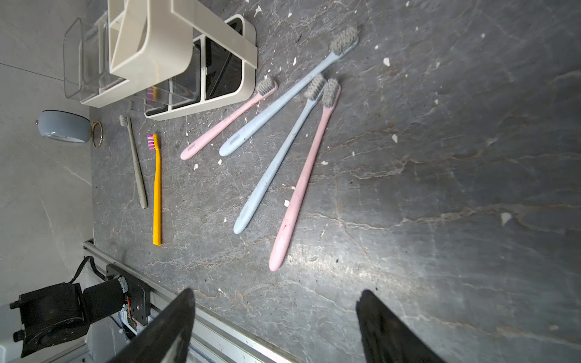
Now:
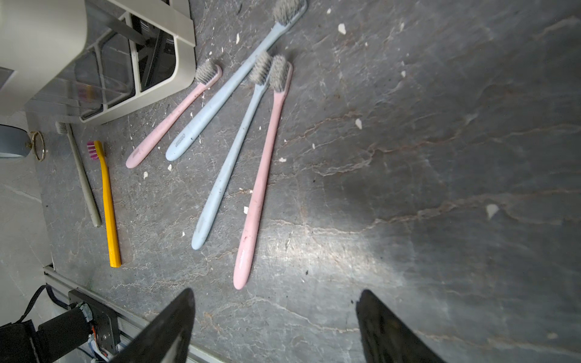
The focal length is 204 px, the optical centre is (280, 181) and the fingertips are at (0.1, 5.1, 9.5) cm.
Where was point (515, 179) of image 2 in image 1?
[527, 193]
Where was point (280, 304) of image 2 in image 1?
[310, 287]
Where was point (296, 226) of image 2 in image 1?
[331, 219]
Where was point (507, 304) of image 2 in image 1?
[515, 298]
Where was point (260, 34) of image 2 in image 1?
[315, 59]
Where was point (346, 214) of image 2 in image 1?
[377, 212]
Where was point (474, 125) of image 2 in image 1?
[493, 147]
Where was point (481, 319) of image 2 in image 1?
[492, 310]
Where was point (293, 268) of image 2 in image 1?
[325, 256]
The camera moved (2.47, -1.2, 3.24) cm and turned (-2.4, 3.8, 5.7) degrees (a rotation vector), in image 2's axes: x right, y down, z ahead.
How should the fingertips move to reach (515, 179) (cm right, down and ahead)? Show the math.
Same point in image 1: (527, 193)
Lens distortion: small
Corrected for the turn = (527, 193) rotated by (2.4, -3.8, -5.7) degrees = (496, 162)
Parallax in x = 496 - 515 = -19 px
Pixels from centre = 496 - 280 = 216 px
Depth = (focal length * move right - pixels from centre * move ahead) / parallax = (204 * 2.47 - 216 * 3.24) / (-19) = (503.88 - 699.84) / (-19) = -195.96 / (-19) = 10.3 cm
Right of the camera = (x - centre x) * depth / focal length = (515 - 280) * 10.3 / 204 = 11.9 cm
Down from the camera = (y - centre y) * depth / focal length = (179 - 181) * 10.3 / 204 = -0.1 cm
From the fingertips = (right, down, depth) - fingertips = (11.9, -0.1, 10.3) - (0.1, 5.1, 9.5) = (11.8, -5.2, 0.8) cm
Would closing now pinch that exact spot? no
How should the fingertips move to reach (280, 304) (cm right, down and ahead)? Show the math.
Same point in image 1: (310, 287)
Lens distortion: small
Corrected for the turn = (310, 287) rotated by (2.4, -3.8, -5.7) degrees = (305, 273)
Parallax in y = 273 - 304 = -31 px
Pixels from centre = 273 - 181 = 92 px
Depth = (focal length * move down - pixels from centre * move ahead) / parallax = (204 * (-1.2) - 92 * 3.24) / (-31) = (-244.8 - 298.08) / (-31) = -542.88 / (-31) = 17.5 cm
Right of the camera ~ 0.1 cm
Down from the camera ~ 9.8 cm
From the fingertips = (right, down, depth) - fingertips = (0.1, 9.8, 17.5) - (0.1, 5.1, 9.5) = (0.0, 4.7, 8.0) cm
Would closing now pinch that exact spot? no
